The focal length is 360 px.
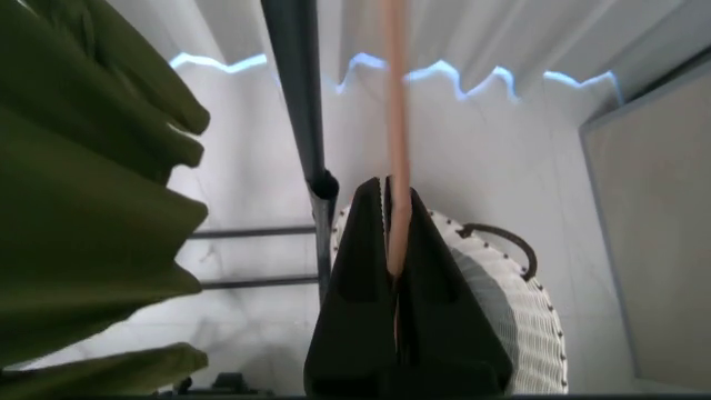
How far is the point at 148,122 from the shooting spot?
1.622 ft

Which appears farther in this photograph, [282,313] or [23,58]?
[282,313]

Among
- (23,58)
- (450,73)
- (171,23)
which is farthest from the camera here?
(450,73)

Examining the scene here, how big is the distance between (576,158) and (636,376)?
69.0cm

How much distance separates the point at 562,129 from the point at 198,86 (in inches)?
48.65

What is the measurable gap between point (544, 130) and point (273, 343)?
1111mm

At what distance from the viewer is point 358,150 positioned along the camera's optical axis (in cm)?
114.1

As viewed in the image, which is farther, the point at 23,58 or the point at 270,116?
the point at 270,116

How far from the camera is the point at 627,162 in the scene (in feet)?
3.564

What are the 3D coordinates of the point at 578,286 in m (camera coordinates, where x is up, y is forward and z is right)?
(-0.275, 1.101, 0.706)

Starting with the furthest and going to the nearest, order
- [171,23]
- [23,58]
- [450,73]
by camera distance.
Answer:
[450,73]
[171,23]
[23,58]

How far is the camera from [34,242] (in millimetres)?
320

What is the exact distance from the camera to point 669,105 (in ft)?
3.187

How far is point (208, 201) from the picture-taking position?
1.077 meters

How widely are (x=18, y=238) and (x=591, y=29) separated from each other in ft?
4.077

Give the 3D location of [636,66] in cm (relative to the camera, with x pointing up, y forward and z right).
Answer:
(42.5, 114.5, 92.3)

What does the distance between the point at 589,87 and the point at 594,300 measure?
0.743 m

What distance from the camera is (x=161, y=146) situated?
543mm

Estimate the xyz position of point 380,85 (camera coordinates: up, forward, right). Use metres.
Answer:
(0.372, 1.186, 0.097)

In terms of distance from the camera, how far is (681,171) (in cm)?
93.6

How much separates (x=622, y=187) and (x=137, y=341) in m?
1.500

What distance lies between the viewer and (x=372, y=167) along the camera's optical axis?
1128 mm
